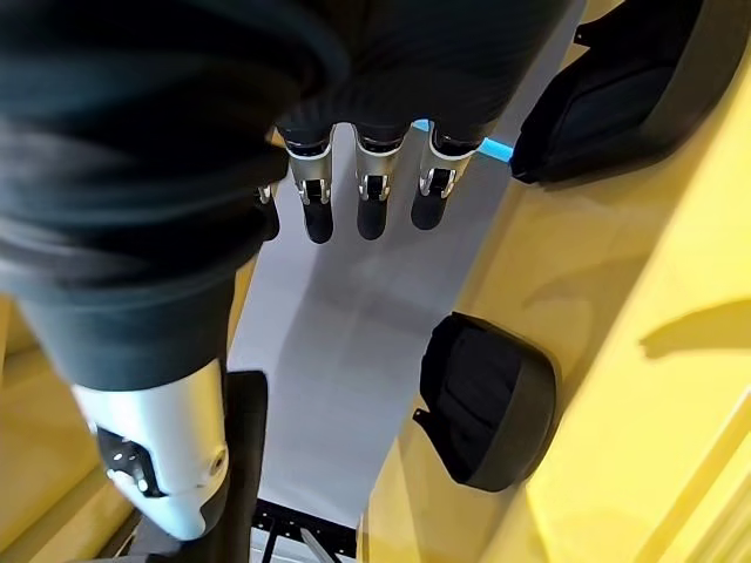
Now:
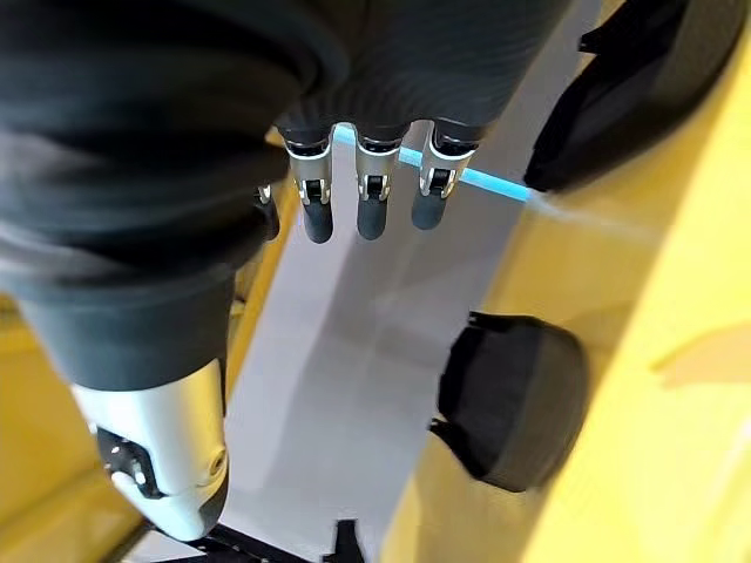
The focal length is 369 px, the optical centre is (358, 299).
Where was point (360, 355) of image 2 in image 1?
[345, 321]
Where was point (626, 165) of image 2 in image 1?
[620, 175]
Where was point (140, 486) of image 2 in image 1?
on the gripper
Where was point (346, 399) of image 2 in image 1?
[331, 361]
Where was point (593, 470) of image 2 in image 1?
[560, 477]
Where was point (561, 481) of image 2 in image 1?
[531, 479]
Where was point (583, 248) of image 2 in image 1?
[570, 253]
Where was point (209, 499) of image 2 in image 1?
on the gripper
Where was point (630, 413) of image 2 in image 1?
[598, 434]
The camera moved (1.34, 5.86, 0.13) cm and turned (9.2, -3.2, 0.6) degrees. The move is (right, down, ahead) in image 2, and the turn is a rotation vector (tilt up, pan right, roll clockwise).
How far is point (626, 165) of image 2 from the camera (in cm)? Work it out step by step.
Same point in image 1: (620, 175)
Lens distortion: small
With the camera's turn undone = (620, 175) rotated by (-9.2, 3.2, -0.6) degrees = (640, 232)
Disparity in y = 232 - 165 = 67 px
Pixels from centre = 232 - 299 = -67 px
Depth = (focal length × move down - pixels from centre × move ahead) / disparity = (369 × 5.86 - (-67) × 0.13) / 67 = (2162.34 - (-8.71)) / 67 = 2171.05 / 67 = 32.4 cm
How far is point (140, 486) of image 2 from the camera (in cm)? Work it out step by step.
Same point in image 1: it moves with the camera, so can't triangulate
Depth ≈ 7.8 cm
